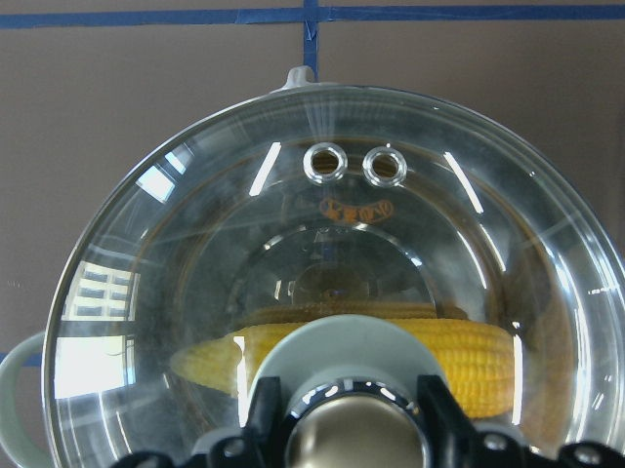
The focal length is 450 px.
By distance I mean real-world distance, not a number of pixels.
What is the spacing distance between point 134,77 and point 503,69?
25.2cm

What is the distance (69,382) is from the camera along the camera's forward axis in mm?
185

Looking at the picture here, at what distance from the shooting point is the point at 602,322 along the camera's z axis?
0.19m

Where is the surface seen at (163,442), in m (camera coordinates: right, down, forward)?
(-0.074, 0.101, 0.214)

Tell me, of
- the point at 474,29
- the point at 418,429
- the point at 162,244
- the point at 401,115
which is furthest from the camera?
the point at 474,29

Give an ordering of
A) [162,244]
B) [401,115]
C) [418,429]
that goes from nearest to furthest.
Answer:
[418,429]
[401,115]
[162,244]

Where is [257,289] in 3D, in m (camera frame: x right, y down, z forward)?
(-0.034, 0.032, 0.250)

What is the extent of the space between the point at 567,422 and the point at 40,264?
1.097ft

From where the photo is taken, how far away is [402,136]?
196 millimetres

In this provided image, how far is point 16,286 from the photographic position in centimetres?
31.8

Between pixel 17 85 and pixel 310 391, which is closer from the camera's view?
pixel 310 391

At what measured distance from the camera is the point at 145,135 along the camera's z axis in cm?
31.1

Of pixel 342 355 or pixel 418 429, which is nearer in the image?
pixel 418 429

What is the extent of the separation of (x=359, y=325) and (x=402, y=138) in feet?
0.29

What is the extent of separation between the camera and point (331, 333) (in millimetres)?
148

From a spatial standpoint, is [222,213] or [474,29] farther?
[474,29]

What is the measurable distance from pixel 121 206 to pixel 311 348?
0.328 ft

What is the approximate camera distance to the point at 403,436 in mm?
123

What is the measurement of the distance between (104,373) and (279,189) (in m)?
0.12

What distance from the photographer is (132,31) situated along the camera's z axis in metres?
0.31

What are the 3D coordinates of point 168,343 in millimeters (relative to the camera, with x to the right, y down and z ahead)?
(-74, 56, 222)

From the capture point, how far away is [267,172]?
0.706 feet

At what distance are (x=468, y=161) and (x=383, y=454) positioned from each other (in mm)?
124
